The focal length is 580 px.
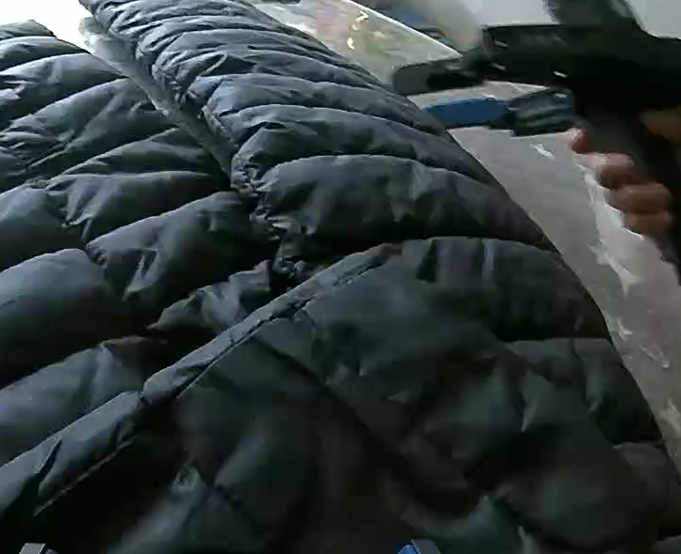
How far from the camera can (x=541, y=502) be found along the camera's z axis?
0.144 m

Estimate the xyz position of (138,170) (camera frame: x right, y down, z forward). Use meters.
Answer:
(-0.082, -0.047, 0.230)

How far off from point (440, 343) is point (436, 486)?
45 millimetres

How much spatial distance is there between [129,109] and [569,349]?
217 mm

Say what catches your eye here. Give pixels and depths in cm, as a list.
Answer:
- large black quilted puffer jacket (3,307): 15.8 cm

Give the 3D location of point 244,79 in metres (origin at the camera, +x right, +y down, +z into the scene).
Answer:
(-0.042, -0.096, 0.267)

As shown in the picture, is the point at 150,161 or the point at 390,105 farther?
the point at 390,105

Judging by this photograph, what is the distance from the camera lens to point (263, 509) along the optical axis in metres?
0.124

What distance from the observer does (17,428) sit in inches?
5.16

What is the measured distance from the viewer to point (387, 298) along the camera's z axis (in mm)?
179

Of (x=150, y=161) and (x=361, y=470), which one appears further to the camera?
(x=150, y=161)

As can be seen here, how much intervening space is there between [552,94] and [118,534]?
28.7 centimetres

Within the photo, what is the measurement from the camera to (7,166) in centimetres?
20.7

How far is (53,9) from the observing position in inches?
15.90

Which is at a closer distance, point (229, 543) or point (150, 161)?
point (229, 543)

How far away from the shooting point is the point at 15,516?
109mm

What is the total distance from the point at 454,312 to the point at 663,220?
0.160 m

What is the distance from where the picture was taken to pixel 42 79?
254mm
